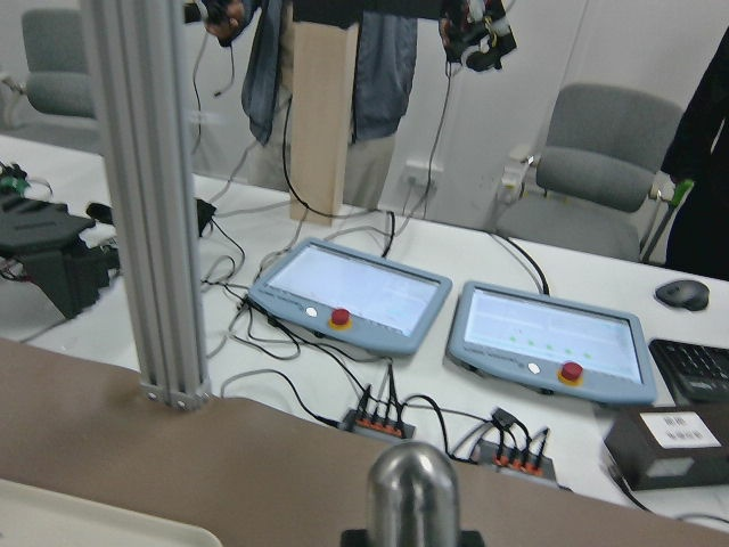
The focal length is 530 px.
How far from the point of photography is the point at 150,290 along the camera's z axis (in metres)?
0.474

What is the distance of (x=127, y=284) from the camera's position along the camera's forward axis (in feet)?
1.567

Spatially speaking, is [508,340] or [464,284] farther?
[464,284]

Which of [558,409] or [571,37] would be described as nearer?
[558,409]

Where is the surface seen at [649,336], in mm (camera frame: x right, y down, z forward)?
(492, 112, 911)

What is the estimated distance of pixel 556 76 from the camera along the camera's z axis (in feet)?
7.045

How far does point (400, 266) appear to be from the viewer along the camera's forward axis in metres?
0.953

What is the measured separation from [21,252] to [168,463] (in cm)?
42.6

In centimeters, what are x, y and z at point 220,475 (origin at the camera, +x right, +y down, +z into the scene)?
(-13.8, 19.3, 49.9)

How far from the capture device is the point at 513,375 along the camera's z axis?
0.751 m

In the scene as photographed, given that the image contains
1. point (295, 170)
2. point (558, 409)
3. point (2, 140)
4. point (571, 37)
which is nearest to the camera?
point (558, 409)

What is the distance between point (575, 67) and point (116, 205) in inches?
83.61

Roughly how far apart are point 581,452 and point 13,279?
90.9 centimetres

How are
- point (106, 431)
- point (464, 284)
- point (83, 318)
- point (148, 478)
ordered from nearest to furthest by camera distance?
point (148, 478) → point (106, 431) → point (83, 318) → point (464, 284)

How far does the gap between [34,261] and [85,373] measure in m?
0.244

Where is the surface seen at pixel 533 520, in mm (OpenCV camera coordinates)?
(157, 233, 493)

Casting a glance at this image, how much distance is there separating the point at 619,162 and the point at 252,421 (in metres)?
1.911

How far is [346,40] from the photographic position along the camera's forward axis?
0.916 meters

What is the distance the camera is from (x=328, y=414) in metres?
0.702

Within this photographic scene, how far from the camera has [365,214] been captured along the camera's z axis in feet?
3.869

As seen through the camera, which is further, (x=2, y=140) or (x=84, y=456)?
(x=2, y=140)

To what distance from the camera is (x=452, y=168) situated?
8.011 ft

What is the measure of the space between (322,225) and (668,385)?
693 millimetres
